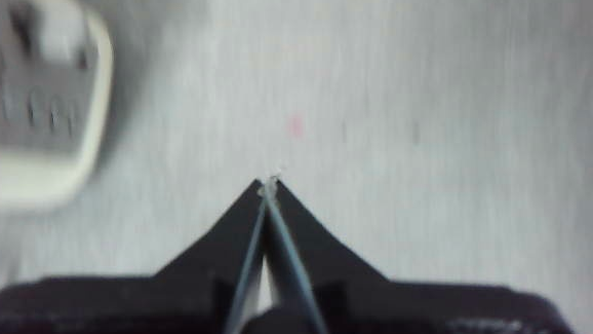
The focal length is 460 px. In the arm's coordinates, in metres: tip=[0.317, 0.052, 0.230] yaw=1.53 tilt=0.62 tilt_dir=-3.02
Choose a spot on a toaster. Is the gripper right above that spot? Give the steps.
Toaster: pixel (23, 71)
Spot straight below the gripper: (303, 205)
Error right in the image ≈ -0.142 m
Error up in the image ≈ 0.065 m
Image right, in the arm's axes = (cos(yaw), sin(yaw)) = (cos(1.53), sin(1.53)) = (0.041, 0.999)
Image up, in the arm's axes = (-sin(yaw), cos(yaw)) = (-0.999, 0.041)
Move = error right * image right + error up * image up = -0.142 * (0.041, 0.999) + 0.065 * (-0.999, 0.041) = (-0.071, -0.139) m
New position = tip + move = (0.317, 0.052) + (-0.071, -0.139) = (0.246, -0.087) m
Length of the move = sqrt((-0.071)^2 + (-0.139)^2) = 0.156 m
Lined up (within 0.02 m)? 0.156 >= 0.02, so no
